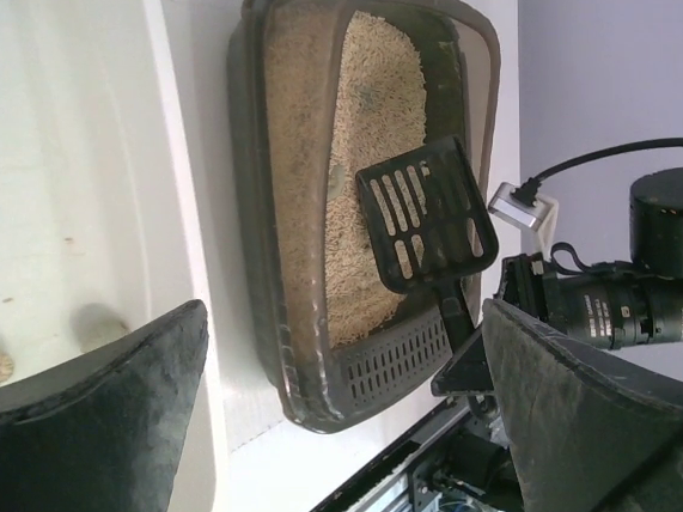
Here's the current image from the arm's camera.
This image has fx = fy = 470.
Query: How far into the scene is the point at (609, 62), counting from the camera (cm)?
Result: 66.9
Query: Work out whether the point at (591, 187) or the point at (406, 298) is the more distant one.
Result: point at (591, 187)
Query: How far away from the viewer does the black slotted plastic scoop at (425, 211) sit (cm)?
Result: 38.8
